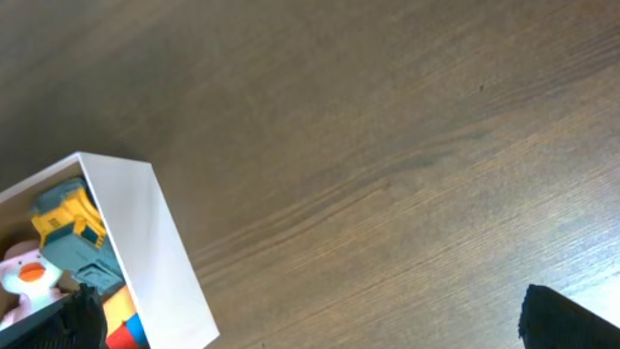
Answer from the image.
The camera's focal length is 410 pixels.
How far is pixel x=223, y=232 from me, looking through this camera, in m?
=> I'd say 0.399 m.
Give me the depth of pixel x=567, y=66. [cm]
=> That's 35.4 cm.
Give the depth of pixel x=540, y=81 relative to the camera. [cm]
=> 35.7 cm.
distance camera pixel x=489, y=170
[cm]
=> Its depth is about 36.1 cm.
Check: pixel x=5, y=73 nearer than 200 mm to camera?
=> no
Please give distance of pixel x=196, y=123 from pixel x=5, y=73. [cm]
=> Best guess: 24.5 cm.
